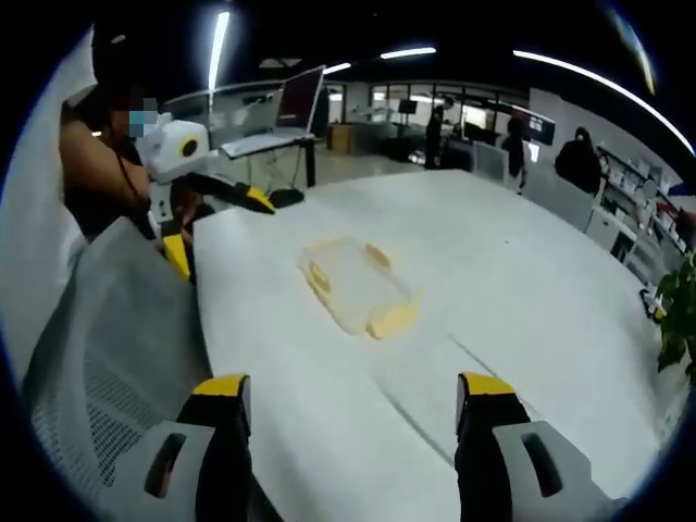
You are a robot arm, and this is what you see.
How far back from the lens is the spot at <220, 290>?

around 30 centimetres

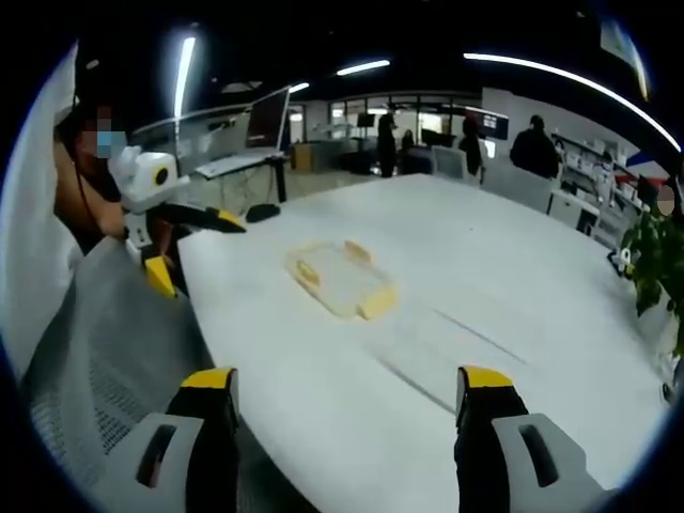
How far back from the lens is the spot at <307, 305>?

around 30 centimetres

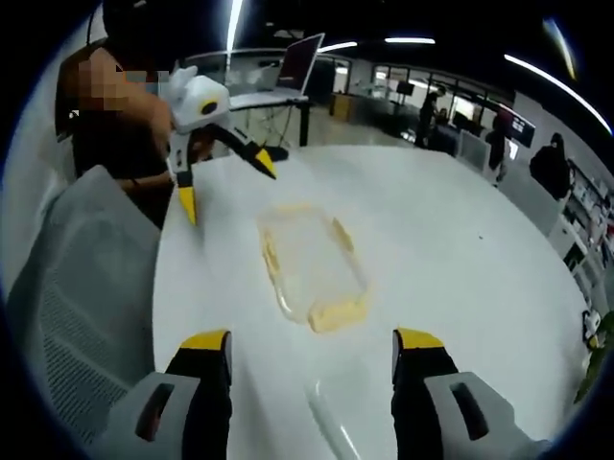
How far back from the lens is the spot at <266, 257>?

around 26 centimetres

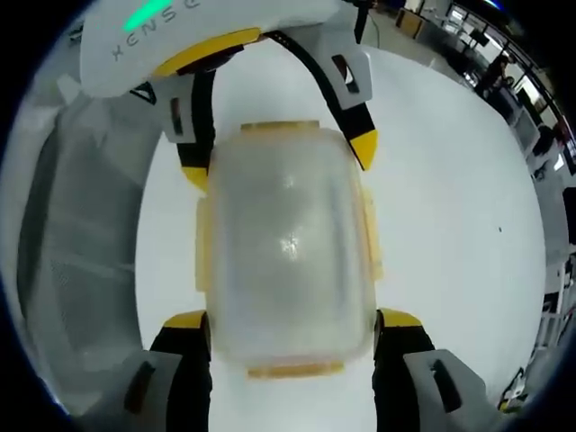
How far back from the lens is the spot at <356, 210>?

around 13 centimetres

